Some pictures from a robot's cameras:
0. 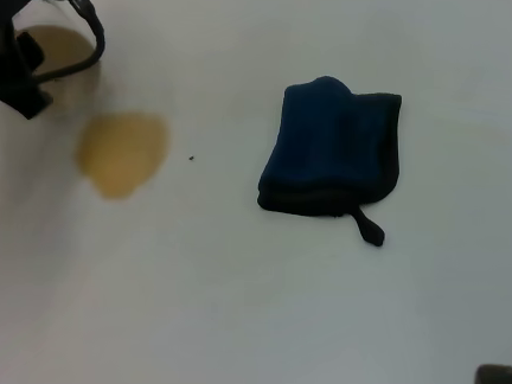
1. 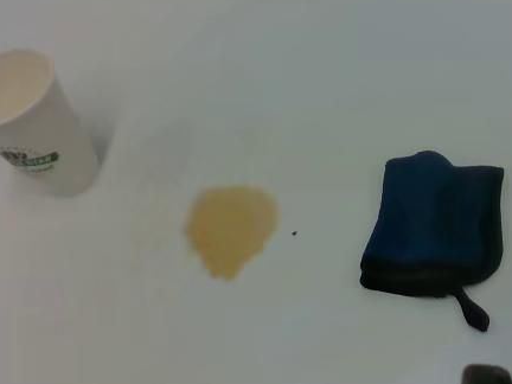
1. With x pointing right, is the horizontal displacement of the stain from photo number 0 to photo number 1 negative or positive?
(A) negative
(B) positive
B
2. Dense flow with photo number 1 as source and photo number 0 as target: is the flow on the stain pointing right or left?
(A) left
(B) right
A
